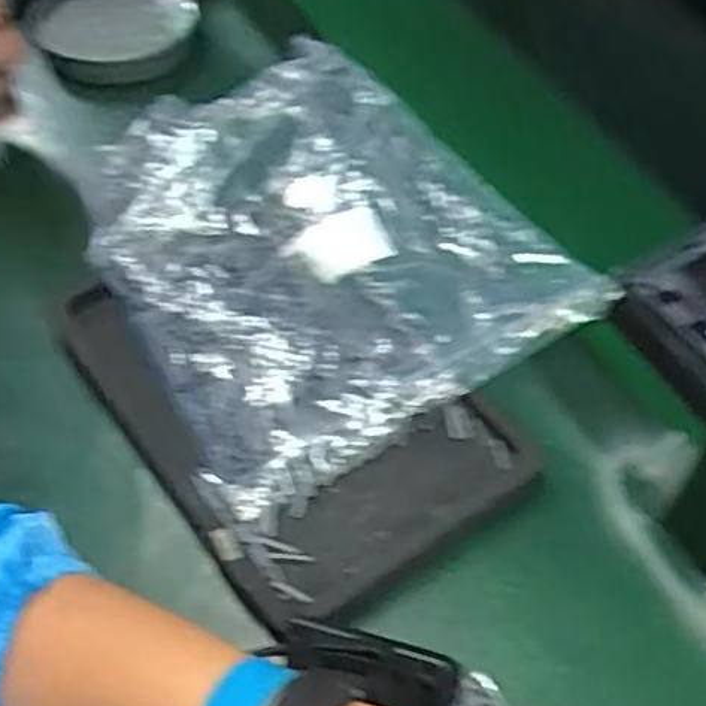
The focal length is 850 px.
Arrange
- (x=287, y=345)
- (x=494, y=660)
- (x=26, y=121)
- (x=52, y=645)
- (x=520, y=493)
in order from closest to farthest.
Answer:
(x=52, y=645), (x=494, y=660), (x=520, y=493), (x=287, y=345), (x=26, y=121)

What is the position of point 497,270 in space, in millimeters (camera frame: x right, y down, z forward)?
(83, -45, 489)

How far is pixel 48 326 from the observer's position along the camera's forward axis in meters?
0.49

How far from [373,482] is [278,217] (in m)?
0.19

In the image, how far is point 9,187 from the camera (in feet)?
1.88

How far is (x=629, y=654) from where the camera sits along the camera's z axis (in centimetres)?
35.9

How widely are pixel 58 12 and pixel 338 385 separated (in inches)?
15.39

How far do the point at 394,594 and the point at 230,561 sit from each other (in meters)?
0.08

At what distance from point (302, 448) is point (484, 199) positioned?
20.2cm

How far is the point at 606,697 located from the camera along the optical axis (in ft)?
1.15

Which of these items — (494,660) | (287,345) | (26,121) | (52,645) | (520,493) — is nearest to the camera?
(52,645)

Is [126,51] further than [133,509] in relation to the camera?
Yes

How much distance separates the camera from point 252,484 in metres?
0.41

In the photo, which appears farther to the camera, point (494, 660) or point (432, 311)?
point (432, 311)

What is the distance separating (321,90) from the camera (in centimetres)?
59.3

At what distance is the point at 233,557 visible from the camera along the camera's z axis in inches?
15.05

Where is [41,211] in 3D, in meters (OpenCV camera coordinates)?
(-0.183, -0.080, 0.543)

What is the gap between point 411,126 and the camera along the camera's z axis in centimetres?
57.2

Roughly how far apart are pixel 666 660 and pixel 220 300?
0.944 ft

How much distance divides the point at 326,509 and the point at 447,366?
0.317ft

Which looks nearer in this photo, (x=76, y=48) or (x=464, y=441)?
(x=464, y=441)

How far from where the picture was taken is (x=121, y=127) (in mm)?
566

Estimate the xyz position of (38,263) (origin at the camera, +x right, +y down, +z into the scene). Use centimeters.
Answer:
(-17.7, -4.8, 51.7)
